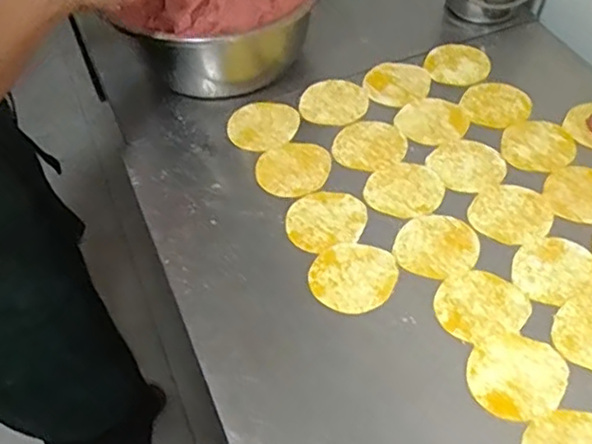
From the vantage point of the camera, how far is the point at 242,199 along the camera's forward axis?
2.324 feet

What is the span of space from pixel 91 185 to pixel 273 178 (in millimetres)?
990

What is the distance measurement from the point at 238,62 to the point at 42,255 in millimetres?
316

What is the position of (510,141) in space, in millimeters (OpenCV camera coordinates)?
(252, -94, 748)

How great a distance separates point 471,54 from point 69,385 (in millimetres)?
682

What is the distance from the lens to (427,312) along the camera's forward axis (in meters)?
0.611

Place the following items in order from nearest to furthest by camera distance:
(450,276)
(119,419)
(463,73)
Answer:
(450,276), (463,73), (119,419)

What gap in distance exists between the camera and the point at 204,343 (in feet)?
1.957

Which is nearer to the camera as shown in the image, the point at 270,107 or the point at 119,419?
the point at 270,107

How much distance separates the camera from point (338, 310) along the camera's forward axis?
617 millimetres

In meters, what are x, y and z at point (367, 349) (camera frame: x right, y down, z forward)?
(0.066, 0.117, 0.591)

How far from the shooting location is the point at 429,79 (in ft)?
2.690

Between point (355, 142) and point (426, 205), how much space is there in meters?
0.120

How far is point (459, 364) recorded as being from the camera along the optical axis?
1.886 ft

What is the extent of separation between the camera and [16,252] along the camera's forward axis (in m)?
0.681

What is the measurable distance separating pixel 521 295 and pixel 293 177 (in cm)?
27.6

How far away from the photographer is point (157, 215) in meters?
0.714

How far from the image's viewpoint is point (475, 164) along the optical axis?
2.395 ft

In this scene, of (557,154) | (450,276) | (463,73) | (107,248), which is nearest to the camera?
(450,276)

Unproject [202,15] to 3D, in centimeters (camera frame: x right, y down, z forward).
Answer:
(-10.8, -24.0, 75.4)

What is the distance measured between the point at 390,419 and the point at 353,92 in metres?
0.424

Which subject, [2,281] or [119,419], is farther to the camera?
[119,419]

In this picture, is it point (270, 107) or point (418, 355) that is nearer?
point (418, 355)
